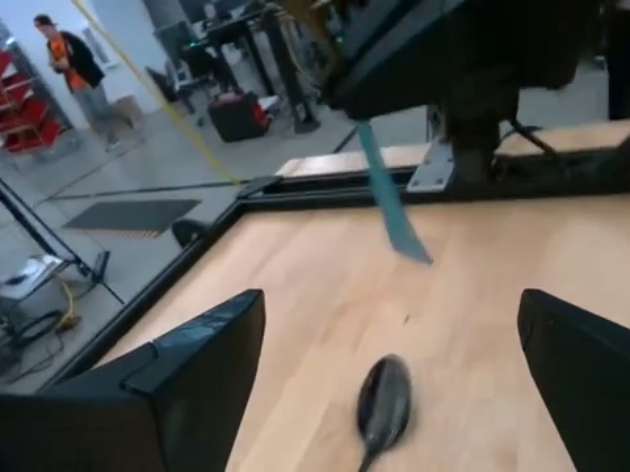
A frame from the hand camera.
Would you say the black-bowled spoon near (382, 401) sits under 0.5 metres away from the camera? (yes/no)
yes
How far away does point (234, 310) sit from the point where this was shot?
0.1 metres
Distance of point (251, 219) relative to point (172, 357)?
0.6 metres
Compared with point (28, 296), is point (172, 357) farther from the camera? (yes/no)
no
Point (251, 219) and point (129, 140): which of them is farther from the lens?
point (129, 140)
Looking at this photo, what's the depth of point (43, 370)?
2.1 metres
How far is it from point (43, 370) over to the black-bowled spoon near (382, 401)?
2.3 metres
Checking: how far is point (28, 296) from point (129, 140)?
3.4 metres
